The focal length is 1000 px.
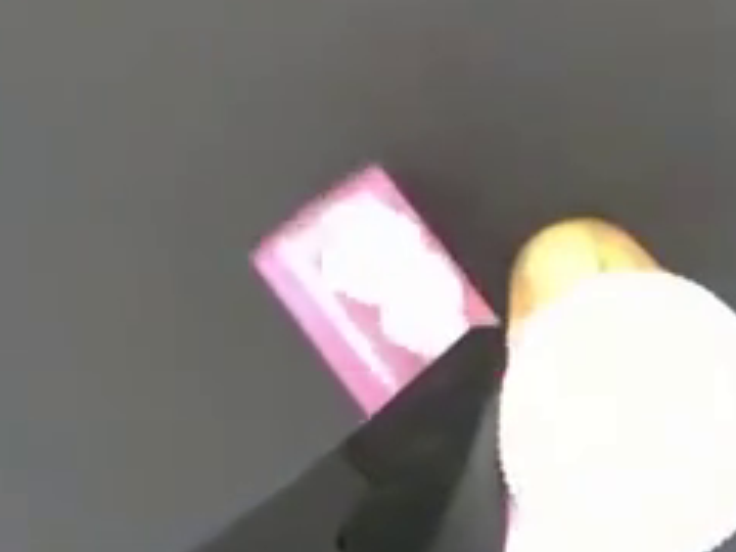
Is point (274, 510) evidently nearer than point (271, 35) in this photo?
Yes

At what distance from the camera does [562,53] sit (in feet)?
0.481

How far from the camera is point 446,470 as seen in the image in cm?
7.2

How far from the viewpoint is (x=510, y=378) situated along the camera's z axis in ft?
0.280

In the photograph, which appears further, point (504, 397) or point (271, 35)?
point (271, 35)

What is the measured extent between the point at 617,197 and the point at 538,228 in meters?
0.013

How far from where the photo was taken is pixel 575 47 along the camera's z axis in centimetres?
14.6

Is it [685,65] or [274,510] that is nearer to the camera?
[274,510]

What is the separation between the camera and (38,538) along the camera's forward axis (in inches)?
6.94

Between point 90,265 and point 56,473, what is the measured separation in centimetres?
3.5

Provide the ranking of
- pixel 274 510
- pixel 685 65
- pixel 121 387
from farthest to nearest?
1. pixel 121 387
2. pixel 685 65
3. pixel 274 510

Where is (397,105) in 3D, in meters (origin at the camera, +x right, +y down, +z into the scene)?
(0.005, -0.026, 0.152)

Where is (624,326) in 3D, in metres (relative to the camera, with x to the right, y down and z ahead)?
(0.022, 0.004, 0.083)

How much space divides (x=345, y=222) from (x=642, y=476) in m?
0.072

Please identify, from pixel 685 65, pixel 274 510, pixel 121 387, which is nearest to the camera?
pixel 274 510

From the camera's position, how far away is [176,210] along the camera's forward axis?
0.161m

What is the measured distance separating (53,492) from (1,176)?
0.052 meters

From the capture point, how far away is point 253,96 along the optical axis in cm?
15.6

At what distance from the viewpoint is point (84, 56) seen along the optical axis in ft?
0.521

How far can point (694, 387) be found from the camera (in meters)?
0.082

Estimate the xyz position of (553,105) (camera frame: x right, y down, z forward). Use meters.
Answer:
(0.029, -0.026, 0.149)

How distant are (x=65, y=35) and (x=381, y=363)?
71 mm
